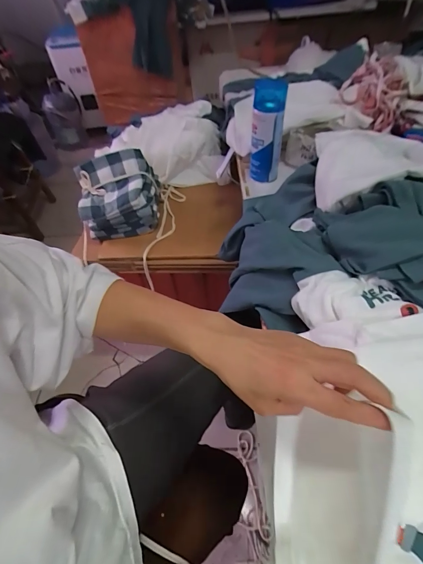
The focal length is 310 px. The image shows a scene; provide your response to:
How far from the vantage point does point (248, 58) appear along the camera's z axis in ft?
6.544

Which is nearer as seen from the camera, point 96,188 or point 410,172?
point 410,172

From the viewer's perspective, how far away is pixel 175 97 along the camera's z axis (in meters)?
1.738

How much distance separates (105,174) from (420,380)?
83.8 centimetres

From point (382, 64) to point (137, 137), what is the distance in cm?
74.5

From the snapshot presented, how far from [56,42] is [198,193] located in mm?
1777

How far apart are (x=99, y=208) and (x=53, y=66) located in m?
1.857

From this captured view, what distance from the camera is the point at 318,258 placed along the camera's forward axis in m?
0.442

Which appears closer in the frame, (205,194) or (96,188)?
(96,188)

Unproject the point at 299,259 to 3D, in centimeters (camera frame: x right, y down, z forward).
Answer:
(12.5, -3.2, 44.5)

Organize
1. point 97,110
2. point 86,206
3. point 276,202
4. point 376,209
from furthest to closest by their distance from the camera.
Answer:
point 97,110, point 86,206, point 276,202, point 376,209

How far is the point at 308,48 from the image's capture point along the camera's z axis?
1.163m

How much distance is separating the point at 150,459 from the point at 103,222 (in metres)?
0.597

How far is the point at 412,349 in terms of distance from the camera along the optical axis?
32.5 cm

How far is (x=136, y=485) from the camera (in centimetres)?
42.9

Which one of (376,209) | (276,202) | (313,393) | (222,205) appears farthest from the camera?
(222,205)

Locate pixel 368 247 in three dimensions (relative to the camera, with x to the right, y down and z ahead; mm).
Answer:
(213, -47, 421)

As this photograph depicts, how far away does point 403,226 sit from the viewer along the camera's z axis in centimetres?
41.3

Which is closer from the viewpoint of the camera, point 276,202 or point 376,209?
point 376,209

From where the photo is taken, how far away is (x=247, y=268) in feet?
1.673

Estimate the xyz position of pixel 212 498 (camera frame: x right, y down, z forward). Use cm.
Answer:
(0.1, 33.1, 47.6)

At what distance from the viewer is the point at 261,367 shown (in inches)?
10.41

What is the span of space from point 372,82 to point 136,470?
0.877 meters
